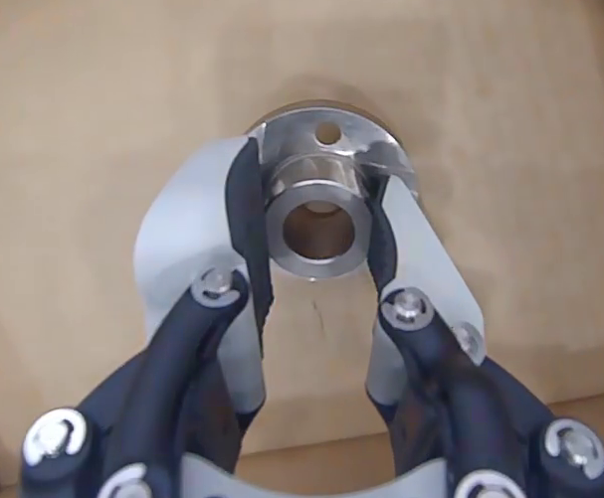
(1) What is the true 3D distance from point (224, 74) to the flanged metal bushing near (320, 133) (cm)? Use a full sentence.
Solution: Point (224, 74) and the flanged metal bushing near (320, 133) are 4.1 cm apart.
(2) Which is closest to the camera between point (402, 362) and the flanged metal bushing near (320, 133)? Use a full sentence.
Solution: Of point (402, 362) and the flanged metal bushing near (320, 133), the lower depth value goes to point (402, 362).
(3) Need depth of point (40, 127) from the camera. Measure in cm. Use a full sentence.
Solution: In this image, the depth of point (40, 127) is roughly 16.6 cm.
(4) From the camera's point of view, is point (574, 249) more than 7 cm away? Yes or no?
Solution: Yes
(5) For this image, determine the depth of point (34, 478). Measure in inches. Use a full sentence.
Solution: Seen from the camera, point (34, 478) lies at a depth of 2.8 in.
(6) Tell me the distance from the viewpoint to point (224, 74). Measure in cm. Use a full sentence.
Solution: Seen from the camera, point (224, 74) lies at a depth of 14.5 cm.
